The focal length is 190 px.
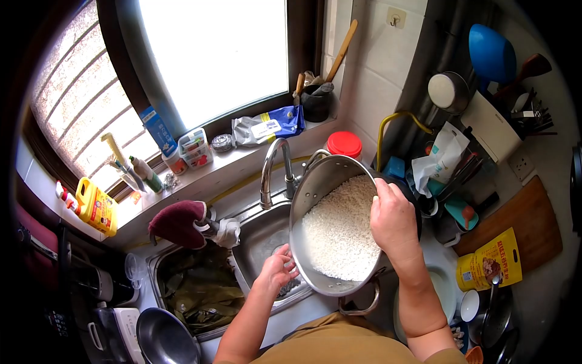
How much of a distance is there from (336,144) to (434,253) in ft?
1.792

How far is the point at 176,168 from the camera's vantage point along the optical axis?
515 millimetres

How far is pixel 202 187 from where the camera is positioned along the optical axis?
575mm

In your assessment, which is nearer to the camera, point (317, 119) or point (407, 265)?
point (407, 265)

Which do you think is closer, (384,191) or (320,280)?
(384,191)

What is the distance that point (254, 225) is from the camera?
687mm

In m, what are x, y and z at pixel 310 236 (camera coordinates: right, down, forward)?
(0.028, 0.136, 0.527)

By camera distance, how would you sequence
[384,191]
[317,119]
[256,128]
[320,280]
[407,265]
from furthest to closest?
[317,119] > [256,128] > [320,280] > [384,191] > [407,265]

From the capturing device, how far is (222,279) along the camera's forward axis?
0.578m

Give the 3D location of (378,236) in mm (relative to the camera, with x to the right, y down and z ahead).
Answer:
(110, 68, 246)

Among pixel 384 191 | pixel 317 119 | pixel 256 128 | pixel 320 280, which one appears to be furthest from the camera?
pixel 317 119

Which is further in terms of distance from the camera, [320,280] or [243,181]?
[243,181]

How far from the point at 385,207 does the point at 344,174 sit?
0.282m

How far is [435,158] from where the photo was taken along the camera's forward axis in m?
0.462

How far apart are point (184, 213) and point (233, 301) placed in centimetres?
35.2

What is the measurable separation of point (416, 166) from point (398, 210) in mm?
388

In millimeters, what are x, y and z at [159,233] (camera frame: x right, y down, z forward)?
(-346, 109, 349)

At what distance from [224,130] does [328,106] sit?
1.293 feet

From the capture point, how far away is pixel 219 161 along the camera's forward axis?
23.07 inches

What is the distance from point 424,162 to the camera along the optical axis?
1.617ft

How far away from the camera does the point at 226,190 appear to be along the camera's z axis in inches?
25.39

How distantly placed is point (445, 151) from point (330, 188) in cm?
38.4

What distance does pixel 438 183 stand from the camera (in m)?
0.501
